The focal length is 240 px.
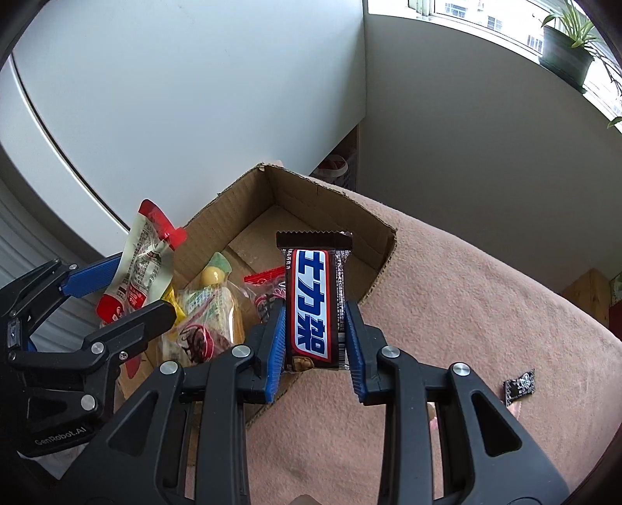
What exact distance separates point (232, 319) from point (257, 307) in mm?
23

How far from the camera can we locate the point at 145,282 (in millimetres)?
126

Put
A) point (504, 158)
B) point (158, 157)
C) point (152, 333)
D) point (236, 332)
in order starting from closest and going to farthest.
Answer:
point (152, 333)
point (236, 332)
point (158, 157)
point (504, 158)

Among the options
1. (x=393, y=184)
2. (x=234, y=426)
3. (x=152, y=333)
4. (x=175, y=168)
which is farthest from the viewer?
(x=393, y=184)

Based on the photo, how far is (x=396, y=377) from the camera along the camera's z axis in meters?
0.07

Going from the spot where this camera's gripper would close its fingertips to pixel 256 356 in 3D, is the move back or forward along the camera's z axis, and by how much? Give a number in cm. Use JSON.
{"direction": "back", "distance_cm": 5.4}

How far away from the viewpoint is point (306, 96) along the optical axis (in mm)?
362

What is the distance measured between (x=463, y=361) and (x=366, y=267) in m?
0.13

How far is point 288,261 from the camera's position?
0.12 metres

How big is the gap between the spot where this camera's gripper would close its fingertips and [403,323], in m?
0.11

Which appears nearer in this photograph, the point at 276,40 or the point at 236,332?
the point at 236,332

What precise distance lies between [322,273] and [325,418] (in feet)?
0.45

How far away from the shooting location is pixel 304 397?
171 mm

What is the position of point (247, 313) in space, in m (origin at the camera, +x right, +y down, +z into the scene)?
(-0.055, 0.058, 0.191)

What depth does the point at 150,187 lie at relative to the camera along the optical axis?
8.19 inches

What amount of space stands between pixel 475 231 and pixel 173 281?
81.6 cm

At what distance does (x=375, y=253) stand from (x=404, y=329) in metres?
0.07

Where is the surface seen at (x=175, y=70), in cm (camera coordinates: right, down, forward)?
(-13.8, -17.6, 16.3)

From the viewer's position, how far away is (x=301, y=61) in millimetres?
304

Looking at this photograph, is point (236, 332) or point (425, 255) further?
point (425, 255)

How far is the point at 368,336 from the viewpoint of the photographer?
0.09m

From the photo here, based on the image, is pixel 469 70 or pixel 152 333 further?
pixel 469 70

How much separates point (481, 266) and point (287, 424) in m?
0.24

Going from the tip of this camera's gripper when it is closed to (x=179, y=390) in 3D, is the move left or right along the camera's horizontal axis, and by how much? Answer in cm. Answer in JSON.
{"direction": "left", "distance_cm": 4.3}

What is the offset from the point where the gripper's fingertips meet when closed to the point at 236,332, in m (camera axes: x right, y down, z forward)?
(-0.061, 0.033, 0.045)

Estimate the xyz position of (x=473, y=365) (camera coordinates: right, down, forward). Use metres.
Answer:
(0.147, 0.110, 0.161)

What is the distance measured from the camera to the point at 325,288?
10.7 centimetres
